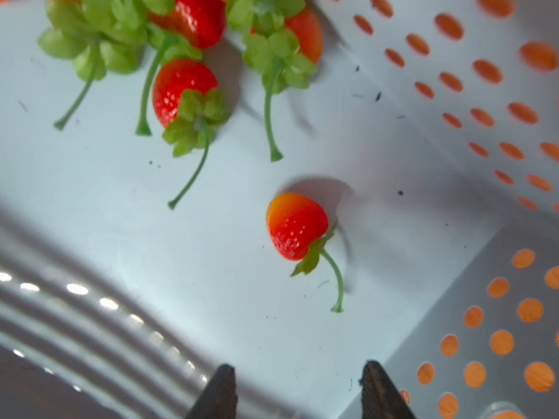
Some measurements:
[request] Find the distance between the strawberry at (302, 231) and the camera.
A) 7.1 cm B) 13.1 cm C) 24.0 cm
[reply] B
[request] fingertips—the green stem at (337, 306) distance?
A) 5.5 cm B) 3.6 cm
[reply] A
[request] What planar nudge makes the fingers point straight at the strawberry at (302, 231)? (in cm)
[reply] Left: 0.1 cm / up: 1.7 cm.
